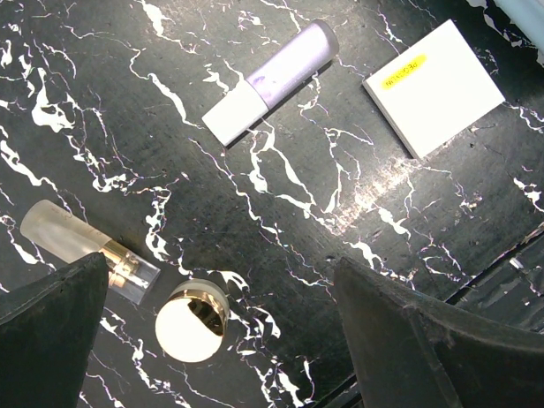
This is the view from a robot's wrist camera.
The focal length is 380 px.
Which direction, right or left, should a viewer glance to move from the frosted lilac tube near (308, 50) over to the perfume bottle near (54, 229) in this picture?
left
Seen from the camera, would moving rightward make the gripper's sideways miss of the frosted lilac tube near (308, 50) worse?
no
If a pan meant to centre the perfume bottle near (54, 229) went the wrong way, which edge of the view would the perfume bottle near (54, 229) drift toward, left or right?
left
